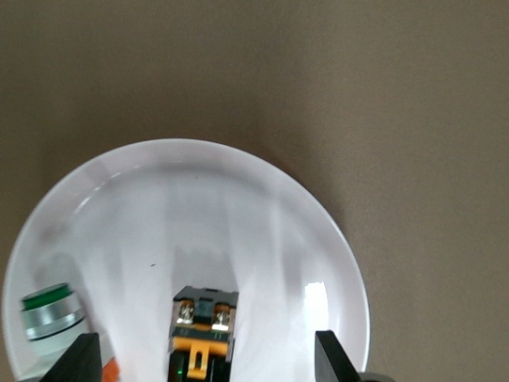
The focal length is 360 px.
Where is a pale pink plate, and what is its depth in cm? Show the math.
Position in the image: (210, 195)
Endpoints: (4, 284), (363, 284)
Apparent size = 363 − 4 = 359 px
Physical size ≈ 17.7 cm
Depth = focal length × physical size / apparent size = 360 × 17.7 / 359 = 17.7 cm
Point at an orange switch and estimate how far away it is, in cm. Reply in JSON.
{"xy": [202, 347], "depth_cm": 15.8}
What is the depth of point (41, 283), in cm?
18.6
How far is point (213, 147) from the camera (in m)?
0.17
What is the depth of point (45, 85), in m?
0.19
